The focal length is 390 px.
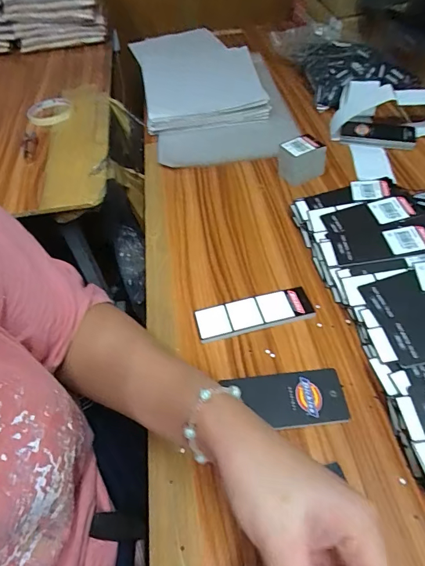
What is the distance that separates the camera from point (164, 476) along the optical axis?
30.9 centimetres

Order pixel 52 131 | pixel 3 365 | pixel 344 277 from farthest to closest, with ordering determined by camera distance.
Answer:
pixel 52 131 > pixel 344 277 > pixel 3 365

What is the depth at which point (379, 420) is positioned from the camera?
328mm

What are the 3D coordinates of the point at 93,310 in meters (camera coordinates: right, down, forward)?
(-0.106, 0.024, 0.342)

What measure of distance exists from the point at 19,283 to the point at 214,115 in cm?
51.4

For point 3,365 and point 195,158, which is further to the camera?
point 195,158

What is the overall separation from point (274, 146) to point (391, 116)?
196 mm

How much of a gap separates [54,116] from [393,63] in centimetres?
61.7

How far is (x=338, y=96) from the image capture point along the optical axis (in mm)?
674

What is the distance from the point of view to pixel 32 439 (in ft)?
0.756

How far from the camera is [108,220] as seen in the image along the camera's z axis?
714mm

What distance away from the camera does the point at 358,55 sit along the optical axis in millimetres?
666

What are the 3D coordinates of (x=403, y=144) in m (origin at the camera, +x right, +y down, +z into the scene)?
(0.291, -0.211, 0.591)

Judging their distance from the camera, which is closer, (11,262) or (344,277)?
(11,262)

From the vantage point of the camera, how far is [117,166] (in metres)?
0.622

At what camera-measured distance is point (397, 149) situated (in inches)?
23.33

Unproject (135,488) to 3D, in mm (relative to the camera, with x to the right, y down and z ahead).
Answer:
(-80, 214, 402)

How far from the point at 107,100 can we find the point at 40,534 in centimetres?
74.2

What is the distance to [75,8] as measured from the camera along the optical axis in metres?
0.930

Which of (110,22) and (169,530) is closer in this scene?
(169,530)

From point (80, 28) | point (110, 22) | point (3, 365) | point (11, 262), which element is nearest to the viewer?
point (3, 365)

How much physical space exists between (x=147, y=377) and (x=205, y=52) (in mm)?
857

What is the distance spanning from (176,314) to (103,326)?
10.4 centimetres
